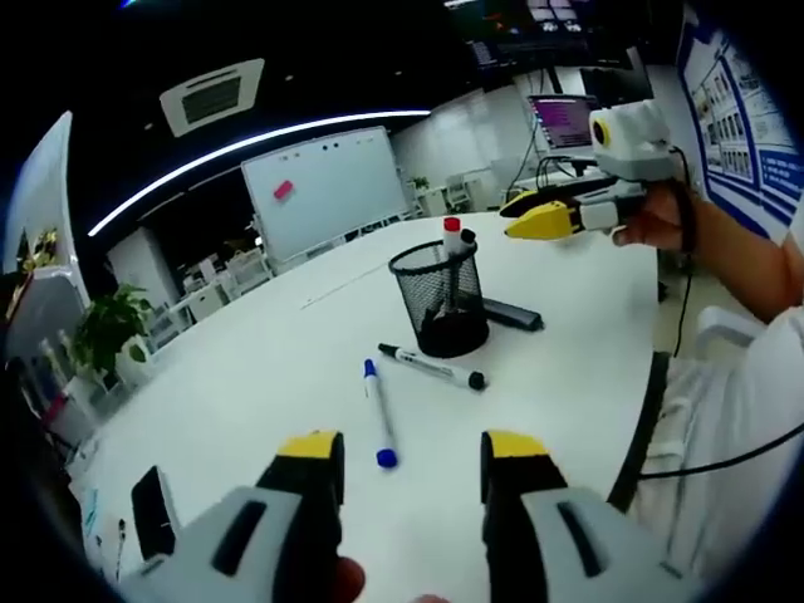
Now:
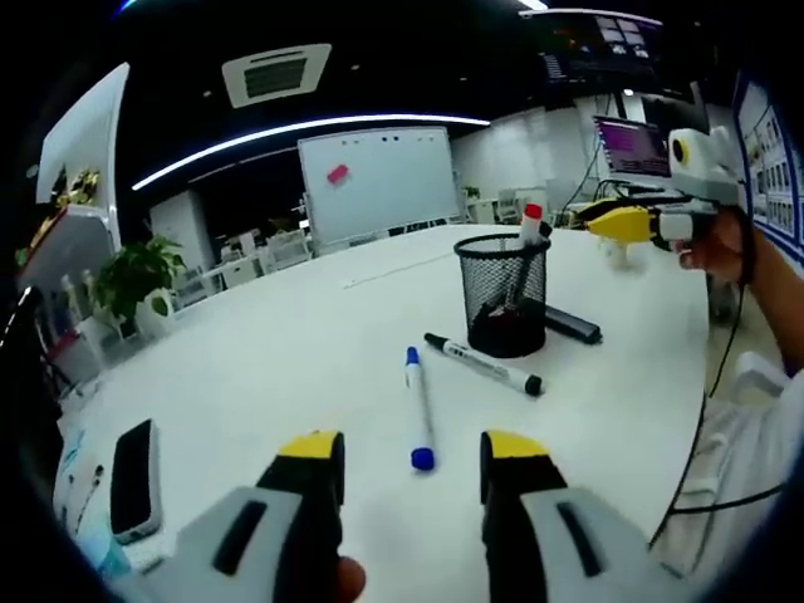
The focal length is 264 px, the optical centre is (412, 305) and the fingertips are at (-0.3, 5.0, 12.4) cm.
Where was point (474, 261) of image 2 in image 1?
[407, 277]
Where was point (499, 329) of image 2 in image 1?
[443, 331]
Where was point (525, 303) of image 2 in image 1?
[467, 299]
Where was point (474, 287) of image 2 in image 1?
[413, 297]
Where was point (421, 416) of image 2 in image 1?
[381, 421]
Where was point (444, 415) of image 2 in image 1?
[401, 418]
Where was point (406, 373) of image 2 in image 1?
[365, 385]
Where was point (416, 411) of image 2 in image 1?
[376, 417]
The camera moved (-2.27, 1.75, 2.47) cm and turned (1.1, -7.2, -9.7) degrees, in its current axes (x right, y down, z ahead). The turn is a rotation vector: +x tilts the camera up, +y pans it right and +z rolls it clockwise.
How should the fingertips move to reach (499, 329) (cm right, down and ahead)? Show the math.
Match in image 1: (443, 331)
Lens distortion: too large to triangulate
Depth ≈ 21.9 cm
Right of the camera ≈ 7.5 cm
Down from the camera ≈ 2.1 cm
From the fingertips = (right, down, depth) - fingertips = (7.5, 2.1, 21.9) - (-0.3, 5.0, 12.4) = (7.8, -2.9, 9.5) cm
Between the fingers? no
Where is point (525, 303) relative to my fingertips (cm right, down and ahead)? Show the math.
Match in image 1: (467, 299)
Lens distortion: too large to triangulate
Depth ≈ 20.5 cm
Right of the camera ≈ 9.4 cm
Down from the camera ≈ -0.2 cm
From the fingertips = (right, down, depth) - fingertips = (9.4, -0.2, 20.5) - (-0.3, 5.0, 12.4) = (9.7, -5.2, 8.1) cm
Between the fingers? no
